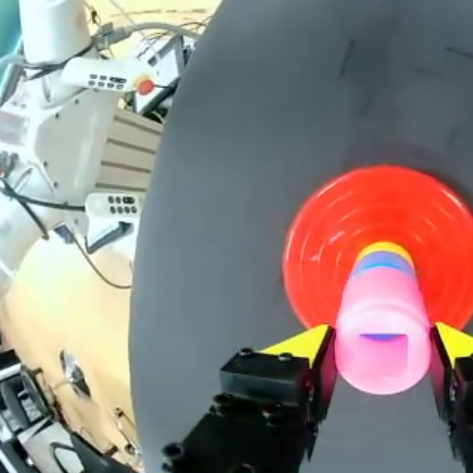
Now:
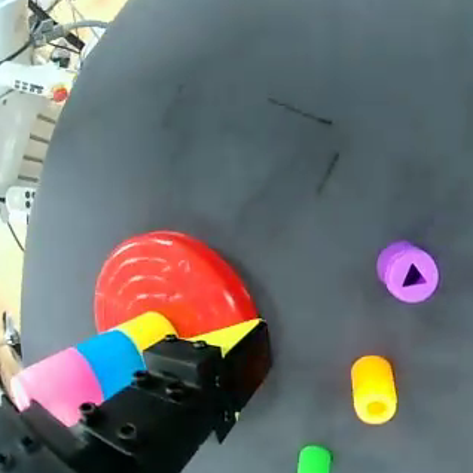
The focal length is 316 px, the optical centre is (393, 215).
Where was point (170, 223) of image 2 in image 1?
[373, 160]
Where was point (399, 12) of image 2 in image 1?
out of view
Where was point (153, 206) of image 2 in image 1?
[349, 147]
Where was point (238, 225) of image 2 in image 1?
[448, 148]
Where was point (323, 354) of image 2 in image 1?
out of view
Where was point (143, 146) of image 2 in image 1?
[320, 97]
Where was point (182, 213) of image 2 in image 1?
[386, 148]
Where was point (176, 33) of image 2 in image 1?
[320, 2]
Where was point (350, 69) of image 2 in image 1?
out of view
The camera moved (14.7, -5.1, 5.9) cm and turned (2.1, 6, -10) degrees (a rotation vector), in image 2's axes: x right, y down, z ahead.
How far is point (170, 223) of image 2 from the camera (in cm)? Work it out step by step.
In image 1: (373, 160)
Lens distortion: too large to triangulate
Depth ≈ 21.4 cm
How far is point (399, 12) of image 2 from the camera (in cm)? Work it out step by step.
In image 1: out of view, so can't triangulate
Depth ≈ 23.5 cm
